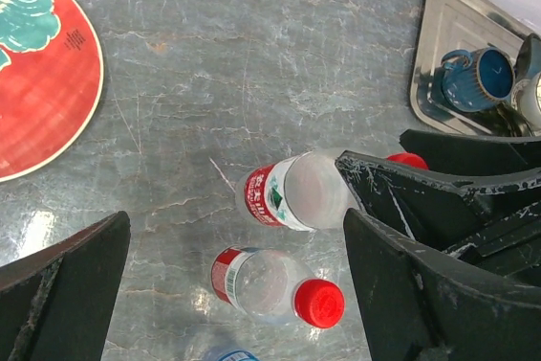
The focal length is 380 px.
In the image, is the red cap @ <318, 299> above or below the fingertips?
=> below
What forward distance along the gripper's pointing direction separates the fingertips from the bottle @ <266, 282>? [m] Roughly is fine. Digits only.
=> 0.04
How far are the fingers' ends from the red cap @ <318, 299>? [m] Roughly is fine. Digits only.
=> 0.13
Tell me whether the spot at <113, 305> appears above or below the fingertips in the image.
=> below
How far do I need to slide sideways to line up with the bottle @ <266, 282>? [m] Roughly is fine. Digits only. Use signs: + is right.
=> +0.02
